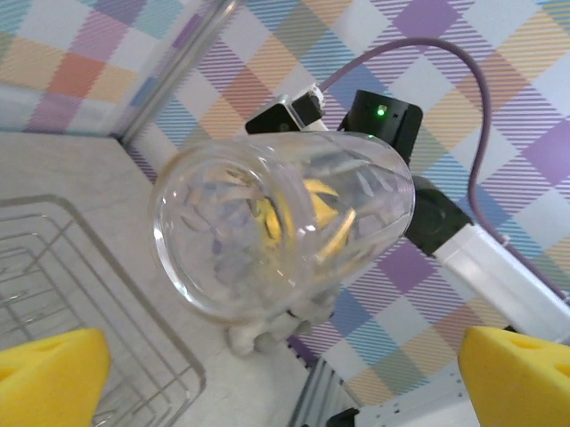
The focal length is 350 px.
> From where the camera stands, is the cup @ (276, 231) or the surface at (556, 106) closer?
cup @ (276, 231)
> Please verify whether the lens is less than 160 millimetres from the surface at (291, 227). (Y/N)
Y.
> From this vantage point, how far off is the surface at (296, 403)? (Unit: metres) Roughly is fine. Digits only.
0.66
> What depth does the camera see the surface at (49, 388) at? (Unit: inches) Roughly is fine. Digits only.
3
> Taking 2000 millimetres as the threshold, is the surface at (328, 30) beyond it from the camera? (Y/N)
N.
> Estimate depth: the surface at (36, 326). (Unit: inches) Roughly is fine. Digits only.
17
